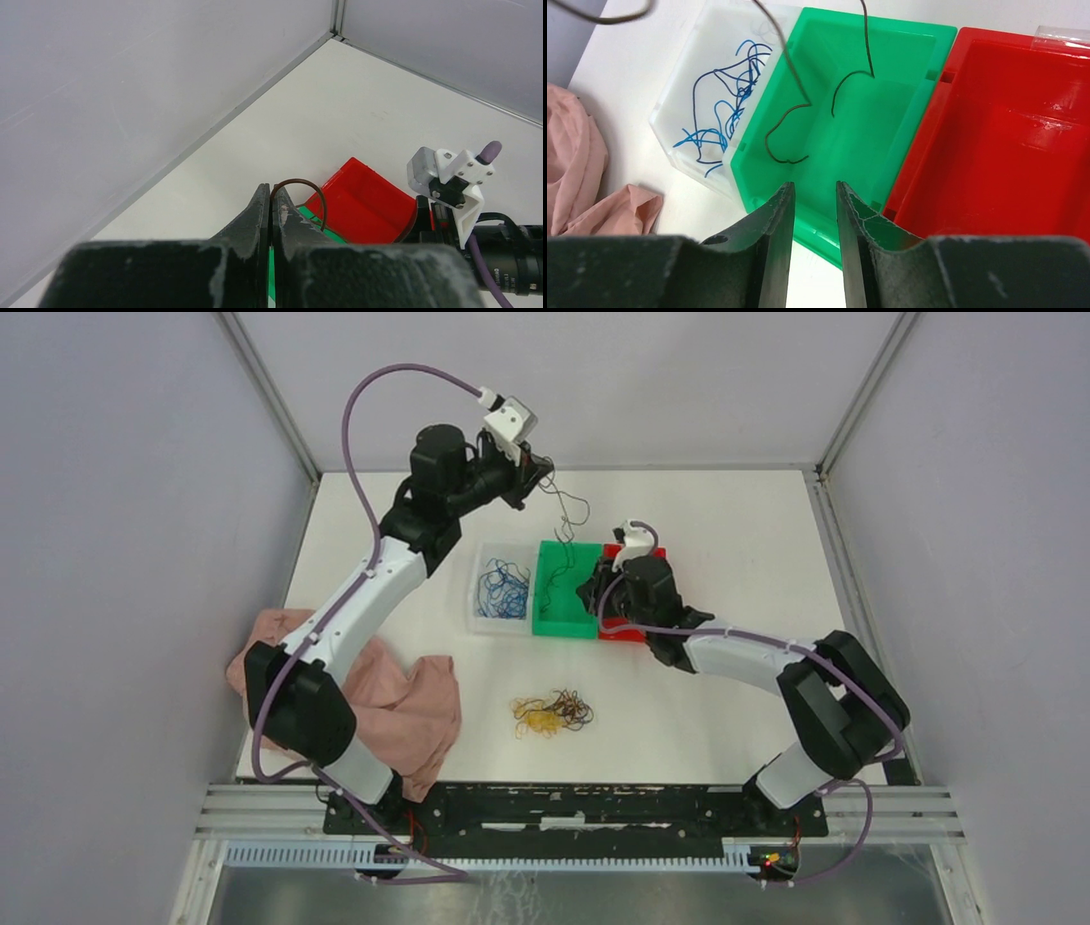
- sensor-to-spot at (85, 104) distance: 0.39 meters
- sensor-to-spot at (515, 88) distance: 0.61 meters
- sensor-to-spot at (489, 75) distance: 0.63 meters
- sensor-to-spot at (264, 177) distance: 0.53 meters
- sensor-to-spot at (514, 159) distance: 0.52 meters
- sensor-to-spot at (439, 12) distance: 0.61 meters
